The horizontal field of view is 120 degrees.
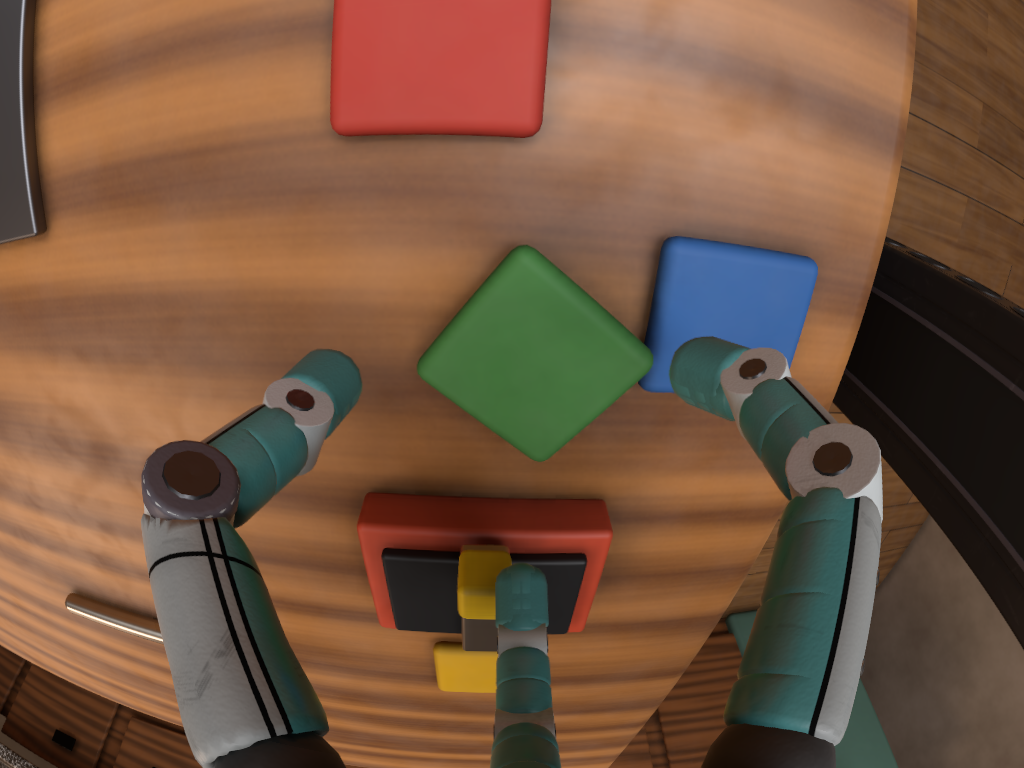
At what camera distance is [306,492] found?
0.194m

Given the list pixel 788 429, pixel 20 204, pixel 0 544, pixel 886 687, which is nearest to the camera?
pixel 788 429

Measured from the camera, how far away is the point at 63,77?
0.325 feet

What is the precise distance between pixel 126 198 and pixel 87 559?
259 millimetres

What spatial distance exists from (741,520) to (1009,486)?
0.307m

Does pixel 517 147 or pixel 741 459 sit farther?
pixel 741 459

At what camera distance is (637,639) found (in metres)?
0.263

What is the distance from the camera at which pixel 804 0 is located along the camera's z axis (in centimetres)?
10.2

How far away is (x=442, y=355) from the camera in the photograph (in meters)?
0.151

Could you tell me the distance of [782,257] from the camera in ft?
0.459

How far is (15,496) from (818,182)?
1.527 feet

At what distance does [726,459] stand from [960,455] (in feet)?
1.131

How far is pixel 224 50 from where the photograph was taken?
0.107 meters

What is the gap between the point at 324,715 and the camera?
46 mm

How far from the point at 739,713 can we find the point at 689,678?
5.481 feet

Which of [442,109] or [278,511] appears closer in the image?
[442,109]

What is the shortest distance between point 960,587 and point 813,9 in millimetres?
2055

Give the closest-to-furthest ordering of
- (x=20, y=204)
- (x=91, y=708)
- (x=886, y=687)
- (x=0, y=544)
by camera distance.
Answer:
(x=20, y=204) → (x=0, y=544) → (x=91, y=708) → (x=886, y=687)

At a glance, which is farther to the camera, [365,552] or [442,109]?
[365,552]

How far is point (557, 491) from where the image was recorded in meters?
0.196

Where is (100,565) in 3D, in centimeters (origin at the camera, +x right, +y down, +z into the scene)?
(-27.5, 12.1, 23.0)

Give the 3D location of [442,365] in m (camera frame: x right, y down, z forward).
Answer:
(-0.022, -0.006, 0.153)

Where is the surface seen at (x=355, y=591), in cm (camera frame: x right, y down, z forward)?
(-8.1, 10.7, 23.0)
